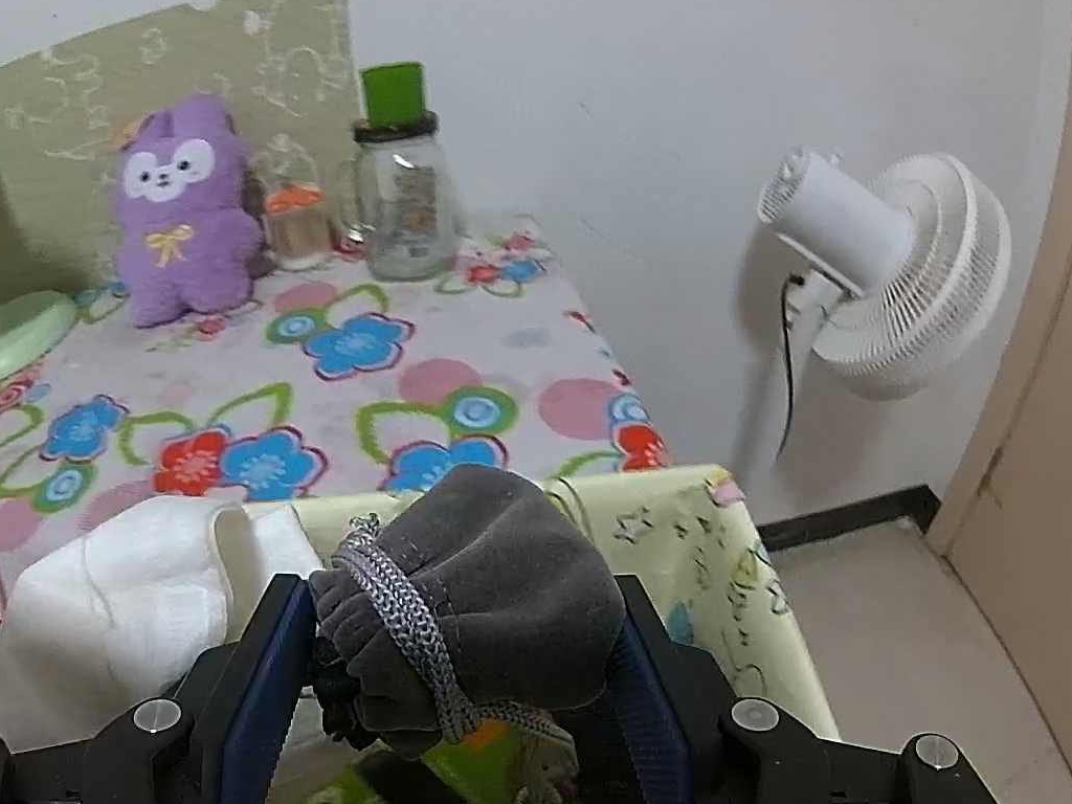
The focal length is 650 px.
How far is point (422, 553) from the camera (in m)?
0.115
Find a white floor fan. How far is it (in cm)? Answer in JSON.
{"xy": [910, 254], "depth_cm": 51.0}
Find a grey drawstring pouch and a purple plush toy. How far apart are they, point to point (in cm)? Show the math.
Grey drawstring pouch: at (520, 595), depth ≈ 10.8 cm
Purple plush toy: at (188, 236), depth ≈ 51.3 cm
Offset in the image plane ≈ 31.2 cm
Depth offset = 51.3 − 10.8 = 40.5 cm
Total distance = √(offset in the image plane² + depth offset²) = √(31.2² + 40.5²) = 51.1 cm
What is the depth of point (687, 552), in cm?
21.6
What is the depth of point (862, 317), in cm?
56.3
